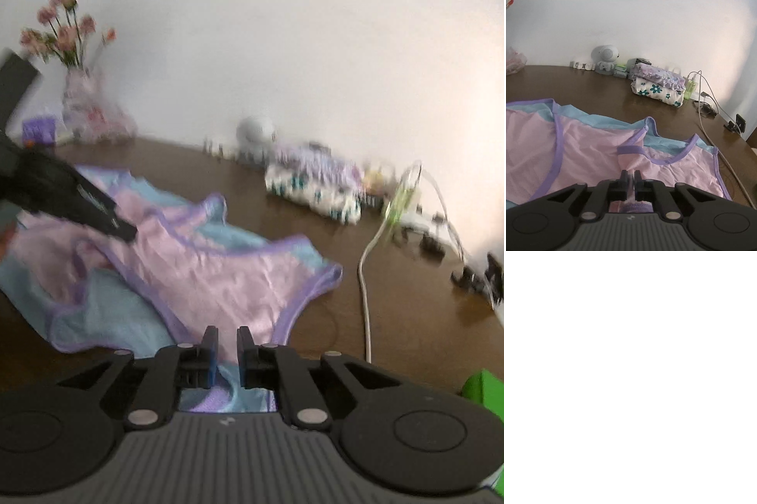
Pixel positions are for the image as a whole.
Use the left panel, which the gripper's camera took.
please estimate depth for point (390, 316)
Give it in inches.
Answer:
11.1 inches.
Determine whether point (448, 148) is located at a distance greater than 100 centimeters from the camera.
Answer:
No.
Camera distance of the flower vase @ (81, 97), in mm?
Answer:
758 millimeters.
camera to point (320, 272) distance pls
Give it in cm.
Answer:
30.1 centimeters.
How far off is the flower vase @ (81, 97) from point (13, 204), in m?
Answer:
0.892 meters.
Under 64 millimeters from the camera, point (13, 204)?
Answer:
No.
